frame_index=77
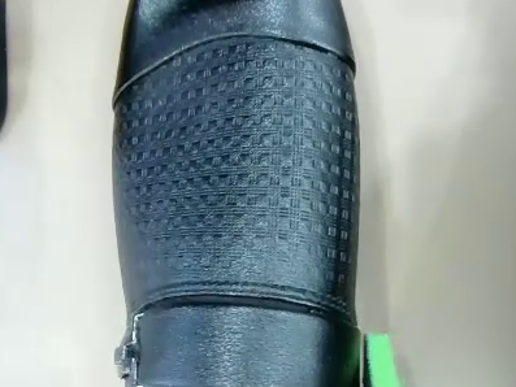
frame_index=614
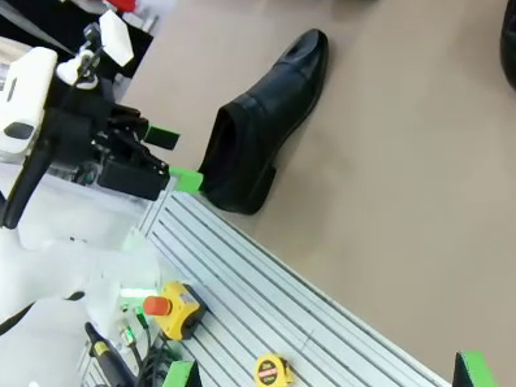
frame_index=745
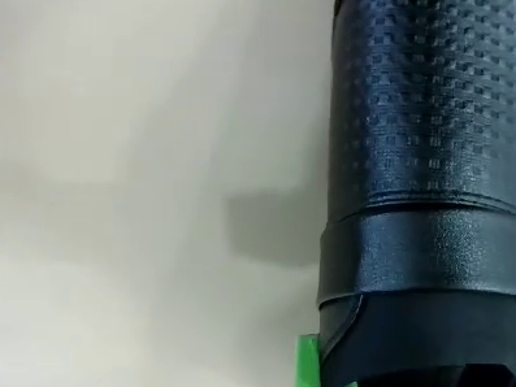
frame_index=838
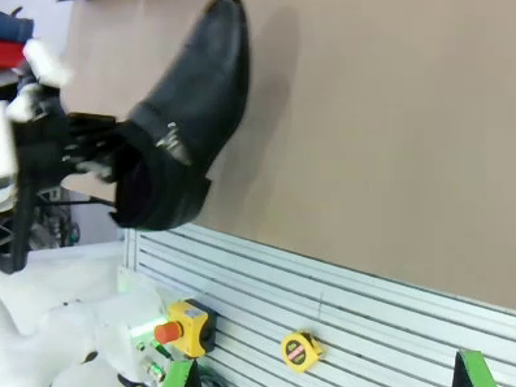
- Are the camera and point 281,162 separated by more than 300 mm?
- yes
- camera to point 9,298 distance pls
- approximately 1711 mm
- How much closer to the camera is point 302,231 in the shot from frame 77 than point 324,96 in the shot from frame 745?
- 61 mm
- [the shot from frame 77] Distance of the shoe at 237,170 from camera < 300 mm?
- yes
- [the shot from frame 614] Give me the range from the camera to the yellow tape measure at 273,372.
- approximately 693 mm
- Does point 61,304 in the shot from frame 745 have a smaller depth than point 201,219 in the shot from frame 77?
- no
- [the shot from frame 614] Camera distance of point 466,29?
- approximately 502 mm
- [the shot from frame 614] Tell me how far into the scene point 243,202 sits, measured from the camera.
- approximately 612 mm
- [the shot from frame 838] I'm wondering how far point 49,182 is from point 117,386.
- approximately 1932 mm
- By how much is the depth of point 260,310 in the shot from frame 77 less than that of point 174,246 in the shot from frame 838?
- 790 mm
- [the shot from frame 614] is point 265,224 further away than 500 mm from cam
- yes
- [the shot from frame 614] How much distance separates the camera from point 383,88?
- approximately 559 mm
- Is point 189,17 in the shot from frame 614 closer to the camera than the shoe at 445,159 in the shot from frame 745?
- no
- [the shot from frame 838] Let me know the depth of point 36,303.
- approximately 1803 mm
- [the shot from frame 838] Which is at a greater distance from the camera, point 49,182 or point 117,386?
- point 117,386
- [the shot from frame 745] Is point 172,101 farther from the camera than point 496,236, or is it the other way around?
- point 172,101
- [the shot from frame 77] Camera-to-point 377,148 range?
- approximately 174 mm
